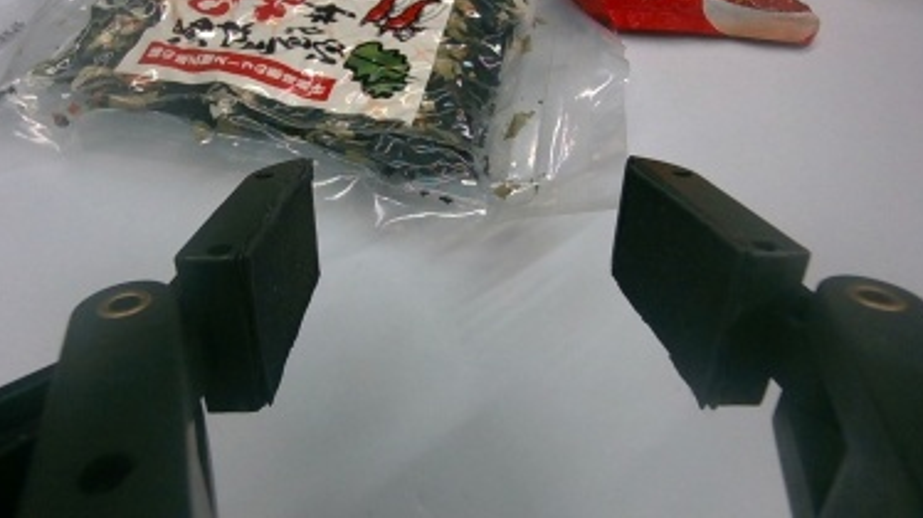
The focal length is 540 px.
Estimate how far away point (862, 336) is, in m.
0.06
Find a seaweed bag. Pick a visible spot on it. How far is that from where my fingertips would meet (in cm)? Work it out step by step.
Where the fingertips would meet: pixel (457, 199), depth ≈ 10.8 cm
Seaweed bag: pixel (344, 50), depth ≈ 22.0 cm
Ahead = object depth - fingertip depth = 22.0 - 10.8 = 11.2 cm
Right of the fingertips ≈ -4.2 cm
Down from the fingertips ≈ -6.6 cm
Distance = √(ahead² + right² + down²) = √(11.2² + (-4.2)² + (-6.6)²) = 13.7 cm
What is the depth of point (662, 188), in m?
0.09
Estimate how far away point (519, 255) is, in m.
0.19
